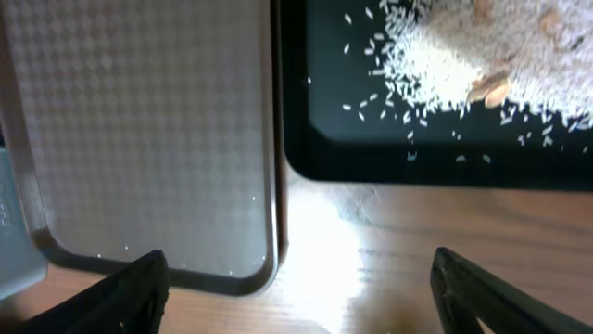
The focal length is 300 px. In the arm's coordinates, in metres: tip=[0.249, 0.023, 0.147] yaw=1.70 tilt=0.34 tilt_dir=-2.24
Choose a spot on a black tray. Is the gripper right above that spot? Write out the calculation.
Black tray: at (340, 148)
Where the gripper would land: (336, 184)
Offset right in the image ≈ -0.002 m
Offset up in the image ≈ 0.019 m
Image right, in the arm's axes = (cos(yaw), sin(yaw)) = (cos(1.70), sin(1.70)) = (-0.129, 0.992)
Image up, in the arm's axes = (-sin(yaw), cos(yaw)) = (-0.992, -0.129)
Move = offset right * image right + offset up * image up = -0.002 * (-0.129, 0.992) + 0.019 * (-0.992, -0.129) = (-0.019, -0.004) m
New position = tip + move = (0.249, 0.023) + (-0.019, -0.004) = (0.230, 0.019) m
Distance to move = sqrt((-0.019)^2 + (-0.004)^2) = 0.019 m
Lined up (within 0.02 m)? 0.019 < 0.02, so yes
